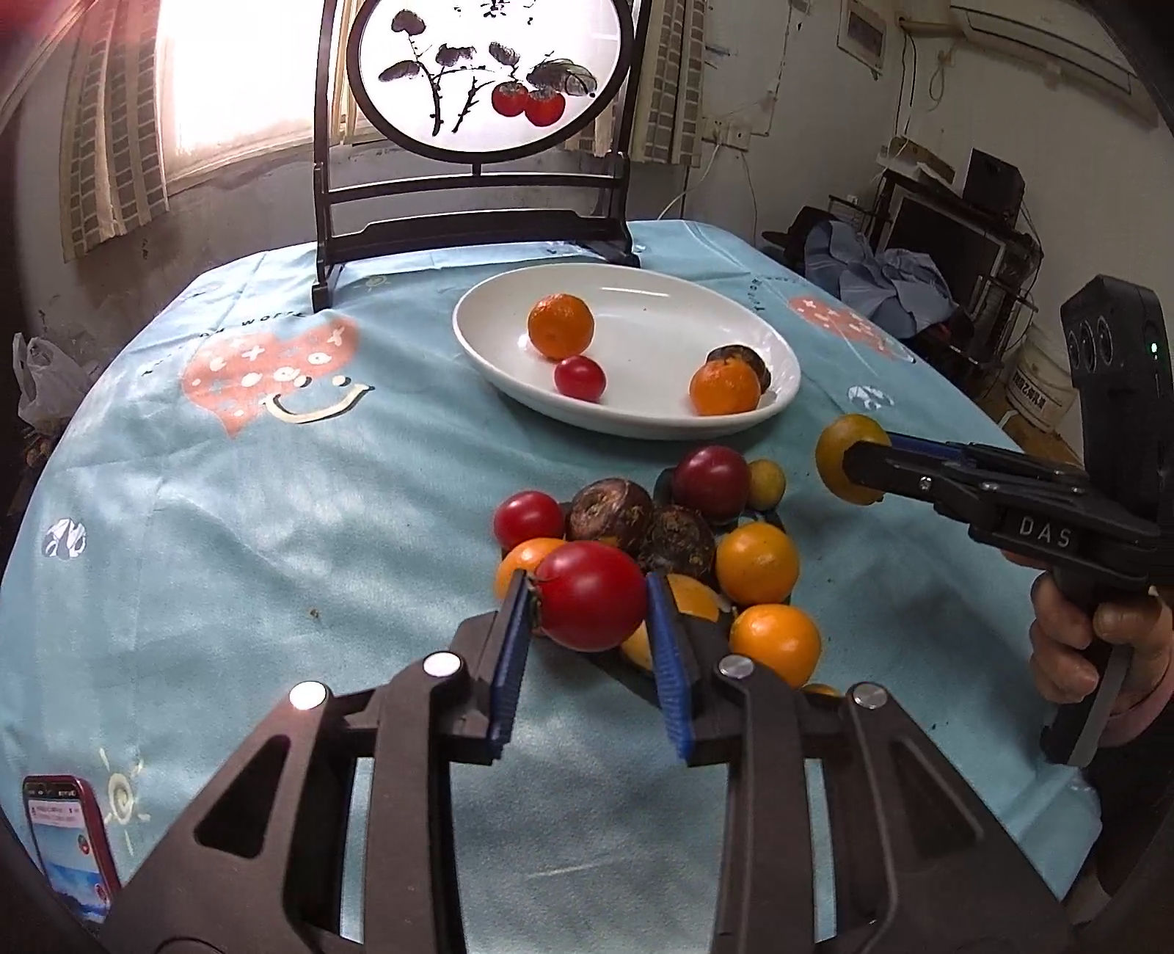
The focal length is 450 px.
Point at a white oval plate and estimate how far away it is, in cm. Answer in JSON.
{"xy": [646, 293], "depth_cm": 40.8}
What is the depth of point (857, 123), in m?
1.03
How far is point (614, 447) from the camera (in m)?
0.26
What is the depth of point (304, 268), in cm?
44.9
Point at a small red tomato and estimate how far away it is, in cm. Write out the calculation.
Location: (579, 378)
Endpoints: (554, 370), (605, 385)
Size in pixels = √((605 - 554)² + (385 - 370)²) = 53 px
Physical size ≈ 3.2 cm
Distance = focal length × physical size / size in pixels = 450 × 3.2 / 53 = 27.2 cm
